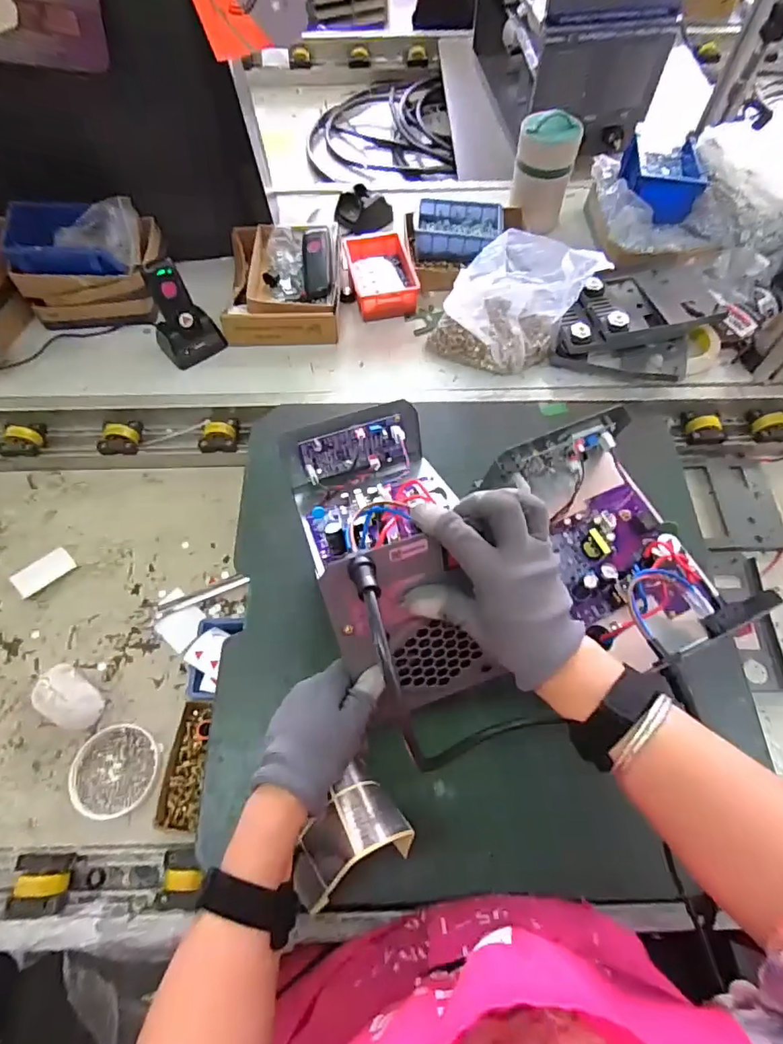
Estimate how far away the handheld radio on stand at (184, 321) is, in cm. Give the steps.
Opposite edges: (142, 269), (206, 360)
Physical size: about 16.2 cm
Apparent size = sqrt((206 - 142)^2 + (360 - 269)^2) = 111 px
Focal length: about 520 px
Distance = focal length * physical size / apparent size = 520 * 16.2 / 111 = 75.9 cm
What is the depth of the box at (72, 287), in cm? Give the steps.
Opposite edges: (2, 252), (163, 252)
Physical size: about 24.4 cm
Apparent size = 163 - 2 = 161 px
Distance = focal length * physical size / apparent size = 520 * 24.4 / 161 = 78.8 cm
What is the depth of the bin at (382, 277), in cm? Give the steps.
Opposite edges: (375, 233), (392, 319)
Physical size: about 14.3 cm
Apparent size = sqrt((392 - 375)^2 + (319 - 233)^2) = 88 px
Distance = focal length * physical size / apparent size = 520 * 14.3 / 88 = 84.5 cm
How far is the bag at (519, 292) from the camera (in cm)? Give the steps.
Opposite edges: (556, 241), (465, 365)
Physical size: about 21.2 cm
Apparent size = sqrt((556 - 465)^2 + (365 - 241)^2) = 154 px
Distance = focal length * physical size / apparent size = 520 * 21.2 / 154 = 71.6 cm
